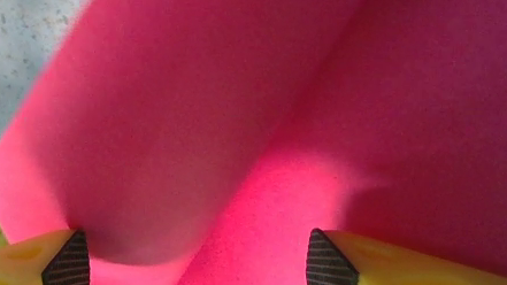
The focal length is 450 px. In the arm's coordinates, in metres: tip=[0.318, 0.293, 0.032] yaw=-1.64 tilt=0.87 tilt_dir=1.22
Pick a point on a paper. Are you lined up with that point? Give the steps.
Paper: pixel (282, 35)
Spot straight below the gripper: (266, 215)
Gap right in the image ≈ 0.012 m
Gap up in the image ≈ 0.045 m
Image right, in the arm's axes = (cos(yaw), sin(yaw)) = (cos(-1.64), sin(-1.64)) = (-0.069, -0.998)
Image up, in the arm's axes = (-sin(yaw), cos(yaw)) = (0.998, -0.069)
Move = gap right × image right + gap up × image up = 0.012 × (-0.069, -0.998) + 0.045 × (0.998, -0.069) = (0.044, -0.015) m
Target = tip + move = (0.318, 0.293) + (0.044, -0.015) = (0.362, 0.278) m
Length of the move = √(0.044² + (-0.015)²) = 0.046 m
Lined up (within 0.02 m)? 0.046 ≥ 0.02, so no
